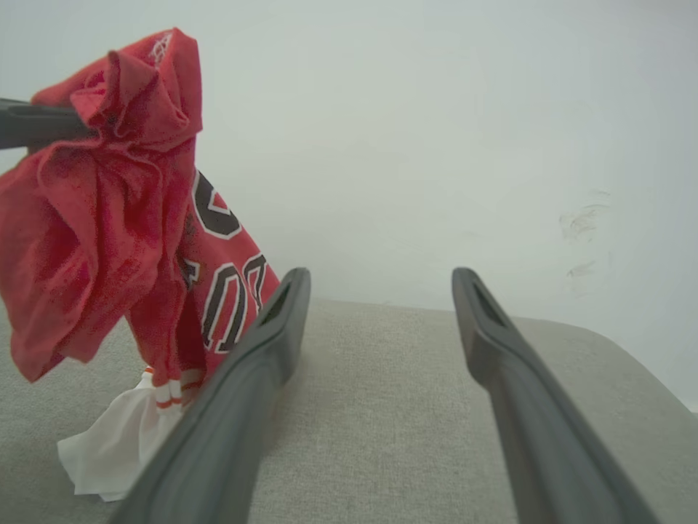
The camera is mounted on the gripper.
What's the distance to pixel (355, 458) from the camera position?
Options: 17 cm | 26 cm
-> 26 cm
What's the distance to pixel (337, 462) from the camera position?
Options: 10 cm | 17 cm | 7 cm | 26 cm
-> 26 cm
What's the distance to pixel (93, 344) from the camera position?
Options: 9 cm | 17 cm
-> 17 cm
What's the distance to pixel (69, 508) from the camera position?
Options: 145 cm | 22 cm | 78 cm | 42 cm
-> 22 cm
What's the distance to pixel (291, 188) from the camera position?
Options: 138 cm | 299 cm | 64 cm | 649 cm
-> 64 cm
